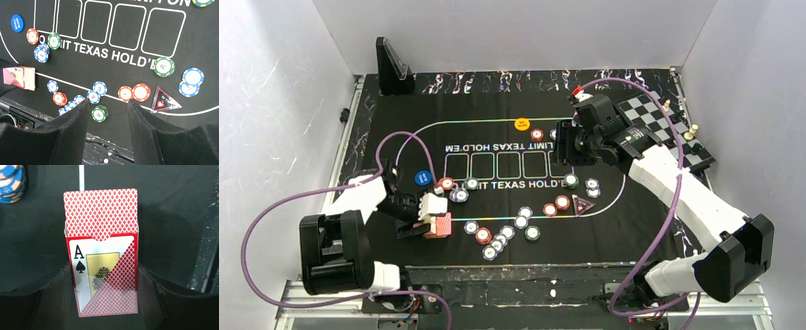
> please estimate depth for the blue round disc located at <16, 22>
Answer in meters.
0.400
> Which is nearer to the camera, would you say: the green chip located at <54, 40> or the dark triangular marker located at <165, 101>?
dark triangular marker
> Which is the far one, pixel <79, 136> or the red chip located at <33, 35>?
red chip located at <33, 35>
